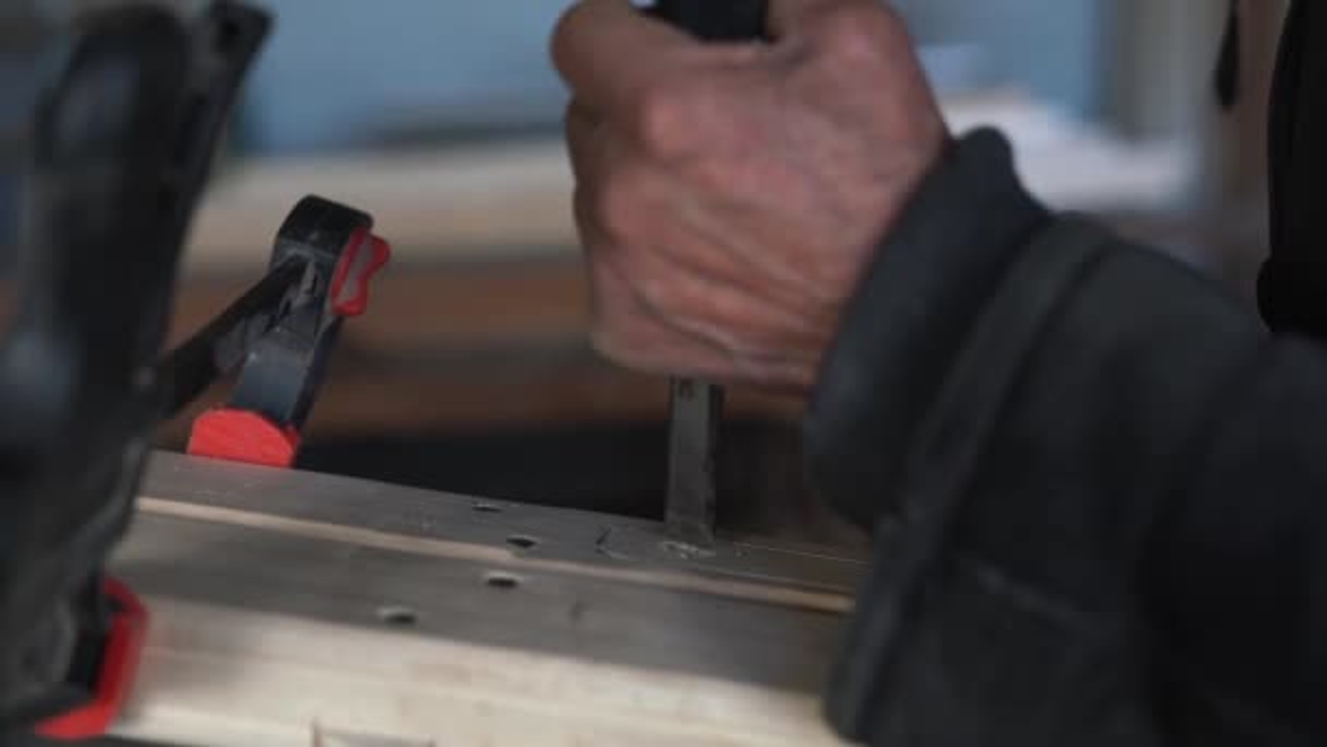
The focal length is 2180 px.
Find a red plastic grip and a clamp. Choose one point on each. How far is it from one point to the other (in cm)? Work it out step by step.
Red plastic grip: pixel (243, 440), depth ≈ 66.4 cm
Clamp: pixel (280, 335), depth ≈ 66.3 cm
Gap in the image plane ≈ 3.4 cm
Depth gap = 66.4 − 66.3 = 0.1 cm
Straight-line distance = √(gap in the image plane² + depth gap²) = √(3.4² + 0.1²) = 3.4 cm
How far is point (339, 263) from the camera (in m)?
0.663
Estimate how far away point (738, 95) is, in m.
0.556
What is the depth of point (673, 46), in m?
0.564
